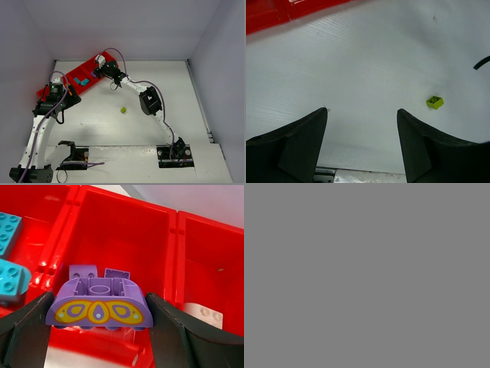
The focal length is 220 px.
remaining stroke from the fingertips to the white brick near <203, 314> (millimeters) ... 46
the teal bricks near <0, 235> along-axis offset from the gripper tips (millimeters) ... 120
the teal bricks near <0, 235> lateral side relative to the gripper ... left
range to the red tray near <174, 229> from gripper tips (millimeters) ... 137
